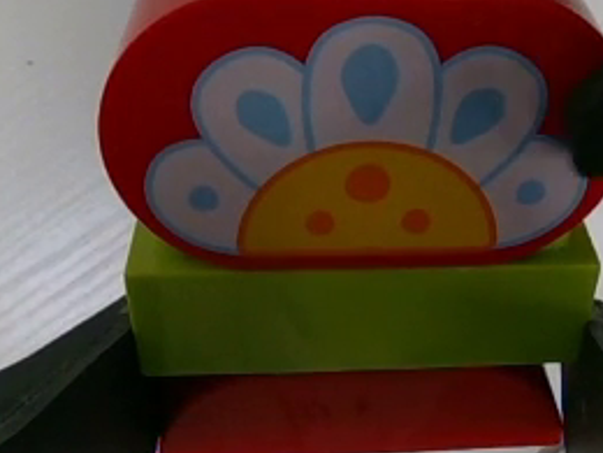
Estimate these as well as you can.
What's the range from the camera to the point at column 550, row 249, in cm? 12.1 cm.
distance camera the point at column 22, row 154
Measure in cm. 25.8 cm.
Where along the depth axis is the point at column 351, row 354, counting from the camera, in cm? 12.8 cm.
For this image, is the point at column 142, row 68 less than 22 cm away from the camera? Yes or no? Yes.
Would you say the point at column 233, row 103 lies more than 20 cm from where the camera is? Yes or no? No.
